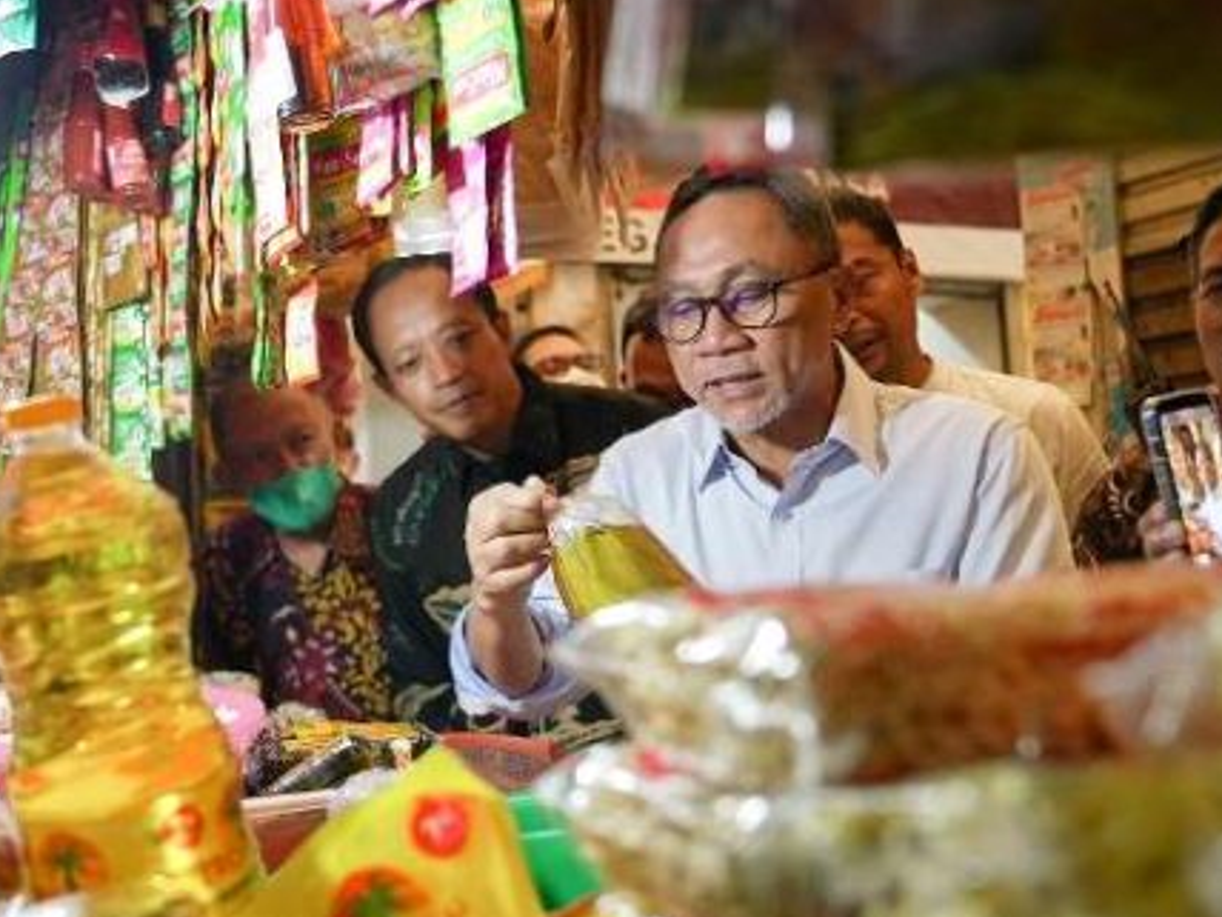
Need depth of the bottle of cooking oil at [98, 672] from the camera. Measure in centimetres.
115.5
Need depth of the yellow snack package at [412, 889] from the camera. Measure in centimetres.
104.6
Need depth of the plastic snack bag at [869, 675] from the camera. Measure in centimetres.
86.0
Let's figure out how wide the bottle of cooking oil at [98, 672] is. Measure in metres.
0.091
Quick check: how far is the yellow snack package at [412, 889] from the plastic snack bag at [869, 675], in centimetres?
27.2
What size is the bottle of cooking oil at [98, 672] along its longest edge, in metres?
0.262
